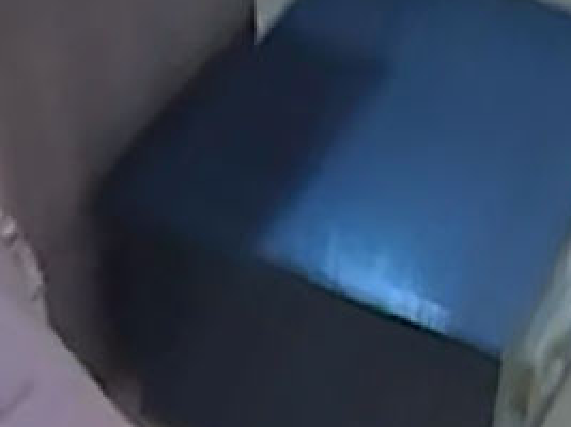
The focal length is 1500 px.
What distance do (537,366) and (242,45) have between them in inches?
17.25

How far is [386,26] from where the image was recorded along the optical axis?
1438 millimetres

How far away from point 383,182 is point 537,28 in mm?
204

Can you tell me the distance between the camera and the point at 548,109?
134.8 centimetres

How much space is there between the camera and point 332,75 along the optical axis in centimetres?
146.2

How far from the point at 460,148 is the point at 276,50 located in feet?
0.713

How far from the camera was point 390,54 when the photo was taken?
1437 mm

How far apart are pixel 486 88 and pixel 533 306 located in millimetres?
213

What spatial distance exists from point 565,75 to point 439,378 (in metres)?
0.316

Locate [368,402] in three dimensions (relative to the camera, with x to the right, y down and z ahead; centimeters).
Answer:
(7.3, 16.5, 131.6)

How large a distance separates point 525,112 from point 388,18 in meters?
0.173

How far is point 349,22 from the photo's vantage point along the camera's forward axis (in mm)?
1461

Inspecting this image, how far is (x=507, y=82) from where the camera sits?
53.99 inches

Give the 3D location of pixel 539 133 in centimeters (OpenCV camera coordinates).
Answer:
(23.0, -7.3, 135.0)

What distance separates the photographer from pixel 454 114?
1396 millimetres

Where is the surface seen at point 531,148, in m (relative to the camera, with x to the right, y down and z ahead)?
(0.223, -0.059, 1.351)

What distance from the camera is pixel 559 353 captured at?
52.68 inches

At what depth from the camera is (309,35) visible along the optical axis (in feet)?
4.862
